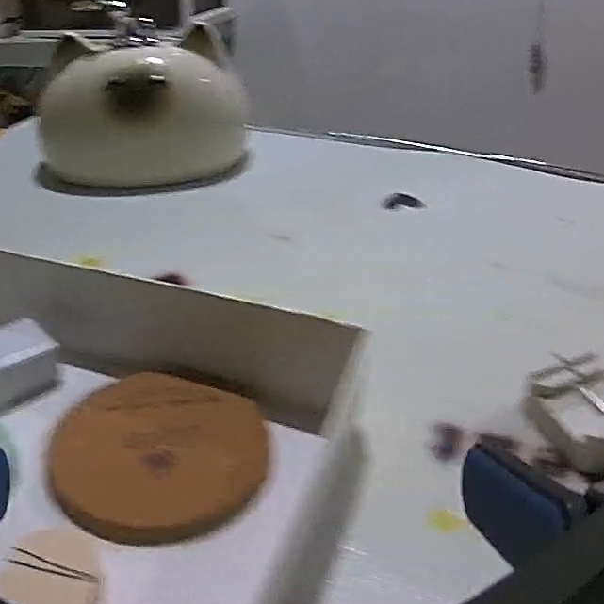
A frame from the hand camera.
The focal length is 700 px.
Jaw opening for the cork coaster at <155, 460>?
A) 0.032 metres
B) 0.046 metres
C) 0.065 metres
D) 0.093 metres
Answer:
D
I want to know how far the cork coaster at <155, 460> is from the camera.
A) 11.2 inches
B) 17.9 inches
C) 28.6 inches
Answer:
A
